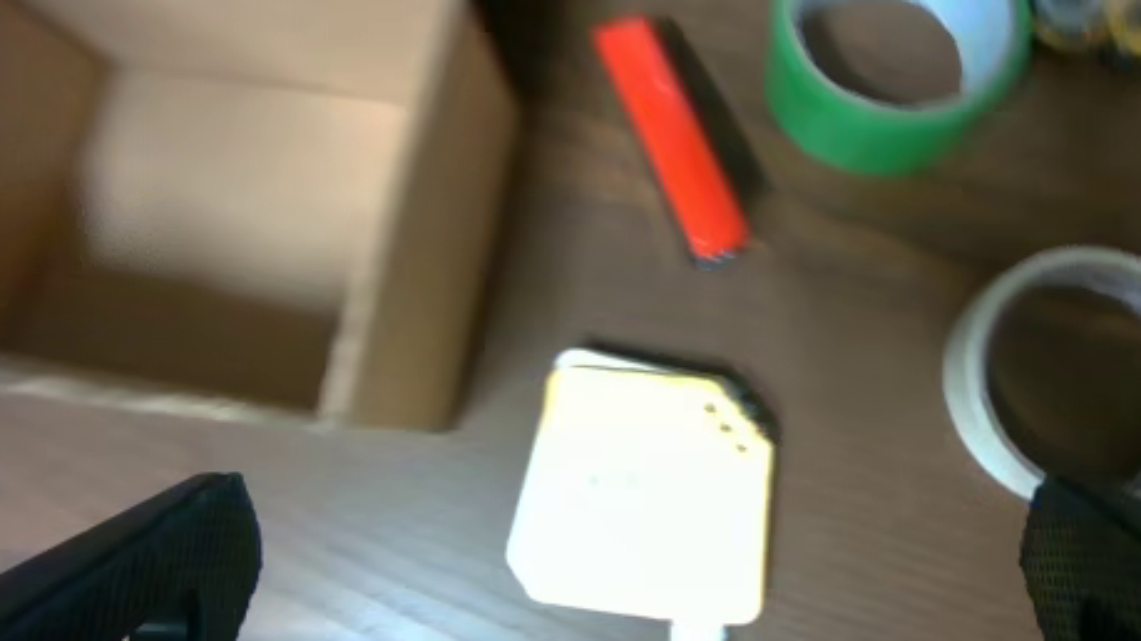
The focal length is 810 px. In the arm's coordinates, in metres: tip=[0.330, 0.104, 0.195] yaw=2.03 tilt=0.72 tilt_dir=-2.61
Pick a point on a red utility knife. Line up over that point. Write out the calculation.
Red utility knife: at (647, 80)
Where the gripper would land: (674, 498)
Gap right in the picture: about -0.008 m
Gap up in the picture: about 0.148 m
Picture right, in the arm's axes = (cos(yaw), sin(yaw)) = (cos(2.03), sin(2.03)) = (-0.443, 0.896)
Picture up, in the arm's axes = (-sin(yaw), cos(yaw)) = (-0.896, -0.443)
Move = gap right * picture right + gap up * picture up = -0.008 * (-0.443, 0.896) + 0.148 * (-0.896, -0.443) = (-0.129, -0.073) m
Target = tip + move = (0.330, 0.104) + (-0.129, -0.073) = (0.201, 0.031) m
Distance to move = sqrt((-0.129)^2 + (-0.073)^2) = 0.148 m
Lined up before the move (within 0.02 m)? 0.148 >= 0.02, so no
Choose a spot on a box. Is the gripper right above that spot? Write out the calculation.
Box: at (182, 108)
Where the gripper would land: (674, 498)
Gap right in the picture: about -0.212 m
Gap up in the picture: about 0.158 m
Picture right, in the arm's axes = (cos(yaw), sin(yaw)) = (cos(2.03), sin(2.03)) = (-0.443, 0.896)
Picture up, in the arm's axes = (-sin(yaw), cos(yaw)) = (-0.896, -0.443)
Move = gap right * picture right + gap up * picture up = -0.212 * (-0.443, 0.896) + 0.158 * (-0.896, -0.443) = (-0.048, -0.260) m
Target = tip + move = (0.330, 0.104) + (-0.048, -0.260) = (0.282, -0.156) m
Distance to move = sqrt((-0.048)^2 + (-0.260)^2) = 0.264 m
Lined up (within 0.02 m)? 0.264 >= 0.02, so no
